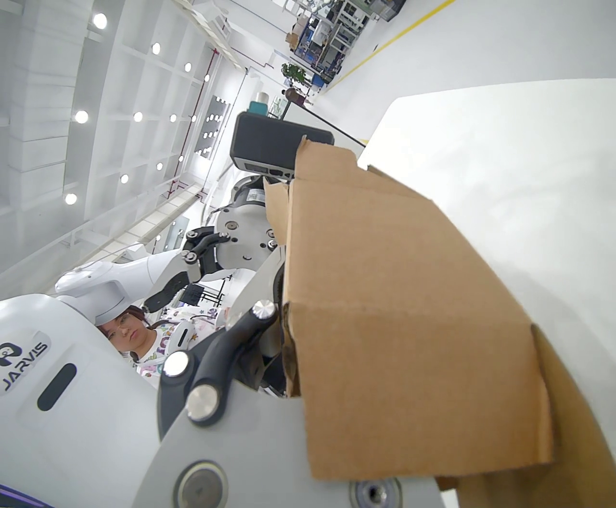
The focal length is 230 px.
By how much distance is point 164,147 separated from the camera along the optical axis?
5679 millimetres

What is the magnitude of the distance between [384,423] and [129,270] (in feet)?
1.965

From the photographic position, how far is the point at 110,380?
350mm

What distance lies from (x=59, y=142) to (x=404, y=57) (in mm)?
5081

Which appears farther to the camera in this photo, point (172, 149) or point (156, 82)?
point (172, 149)

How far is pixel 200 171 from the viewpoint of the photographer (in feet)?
20.052

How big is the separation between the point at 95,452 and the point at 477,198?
0.620 metres

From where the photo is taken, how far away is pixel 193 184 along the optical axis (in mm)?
6267

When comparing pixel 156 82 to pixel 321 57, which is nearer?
pixel 321 57

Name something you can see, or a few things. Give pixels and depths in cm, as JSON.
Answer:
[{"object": "carton", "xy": [408, 313], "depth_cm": 6.4}]

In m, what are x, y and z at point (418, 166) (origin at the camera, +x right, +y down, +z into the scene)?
(0.197, -0.126, 0.391)

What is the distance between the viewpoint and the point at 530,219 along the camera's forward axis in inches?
8.12

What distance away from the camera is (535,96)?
0.235 m

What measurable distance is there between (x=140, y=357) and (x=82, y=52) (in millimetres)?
4585

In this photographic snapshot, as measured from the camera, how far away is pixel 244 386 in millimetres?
61

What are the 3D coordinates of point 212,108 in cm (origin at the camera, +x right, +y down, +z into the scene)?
(-237.2, -337.3, 585.1)

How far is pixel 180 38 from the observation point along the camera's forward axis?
435.2cm

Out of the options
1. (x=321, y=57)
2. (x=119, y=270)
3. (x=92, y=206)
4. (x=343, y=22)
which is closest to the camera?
(x=119, y=270)
